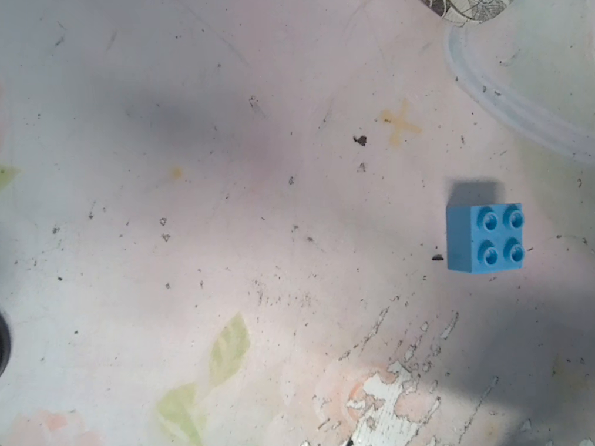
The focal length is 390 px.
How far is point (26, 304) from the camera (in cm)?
15.9
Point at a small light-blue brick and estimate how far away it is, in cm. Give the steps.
Pixel: (480, 242)
Edges: (447, 240), (521, 238)
Size in the image = √((521 − 447)² + (240 − 238)²) = 74 px
Physical size ≈ 3.7 cm
Depth = focal length × physical size ÷ size in the image = 390 × 3.7 ÷ 74 = 19.5 cm
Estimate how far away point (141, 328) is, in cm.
17.2
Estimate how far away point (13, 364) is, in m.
0.159
